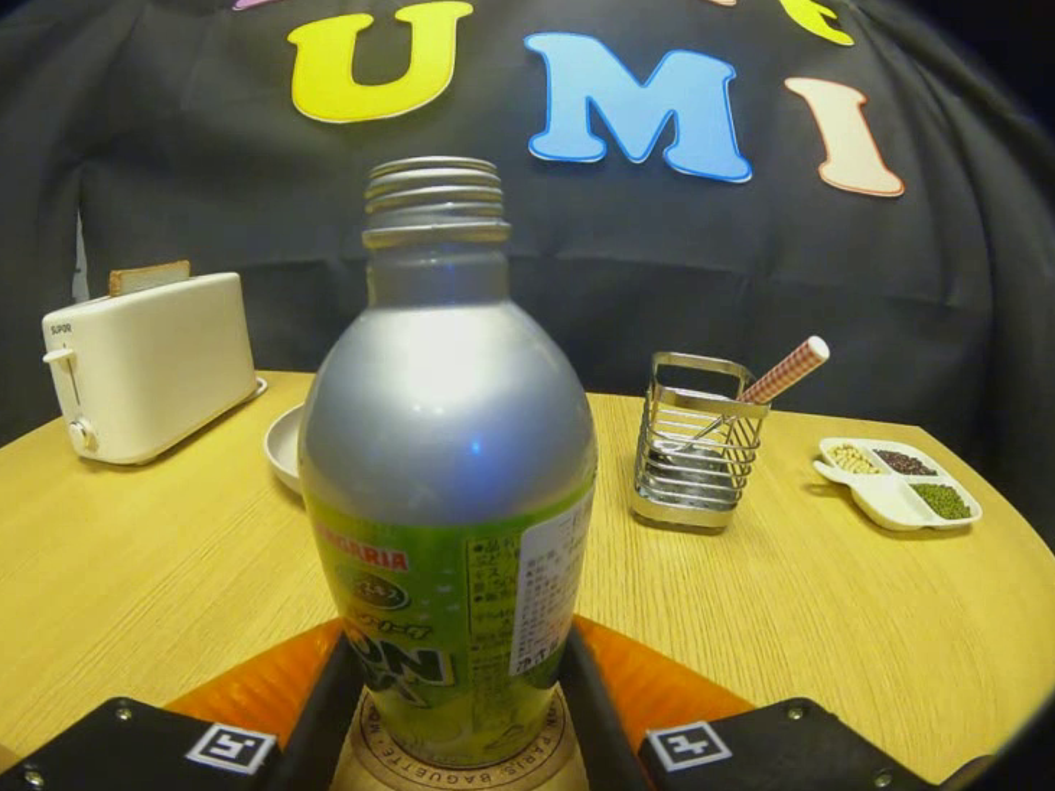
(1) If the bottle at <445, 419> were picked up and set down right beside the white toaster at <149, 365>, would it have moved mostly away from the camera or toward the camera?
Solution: away from the camera
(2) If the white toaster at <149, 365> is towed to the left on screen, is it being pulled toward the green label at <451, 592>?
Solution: no
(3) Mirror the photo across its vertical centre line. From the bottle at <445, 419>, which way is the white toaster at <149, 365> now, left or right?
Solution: right
